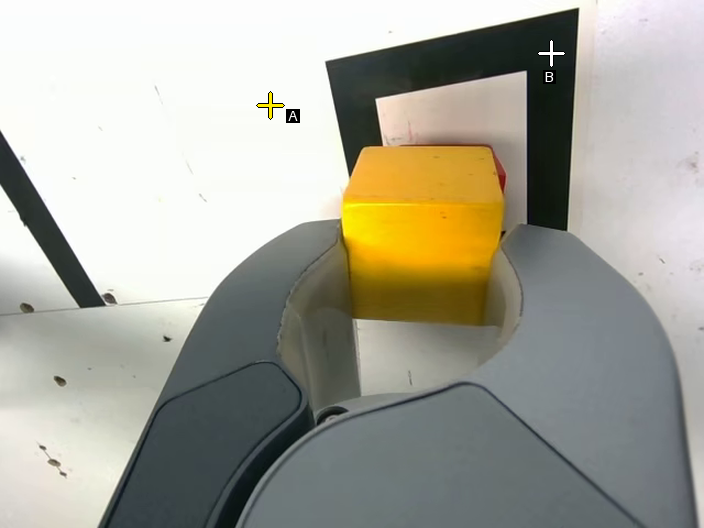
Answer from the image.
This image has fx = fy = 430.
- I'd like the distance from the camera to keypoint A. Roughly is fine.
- 190 millimeters
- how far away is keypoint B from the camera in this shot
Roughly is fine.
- 166 millimeters
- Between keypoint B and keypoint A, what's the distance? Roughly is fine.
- 117 millimeters
